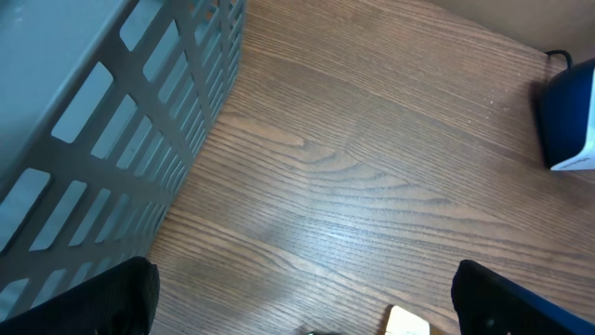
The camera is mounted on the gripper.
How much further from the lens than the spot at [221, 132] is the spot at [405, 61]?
5.3 cm
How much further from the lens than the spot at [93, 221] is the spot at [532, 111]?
24.6 cm
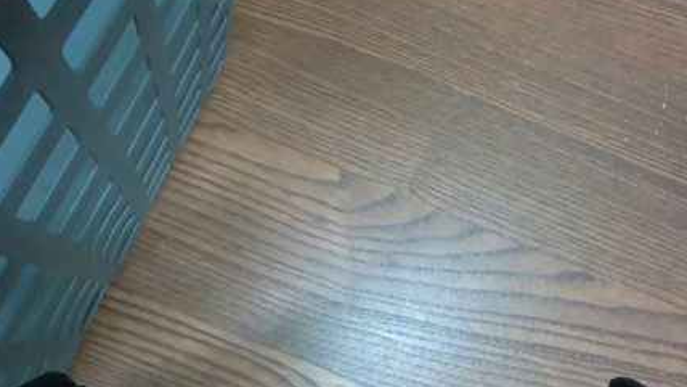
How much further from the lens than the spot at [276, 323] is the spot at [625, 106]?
8.1 cm
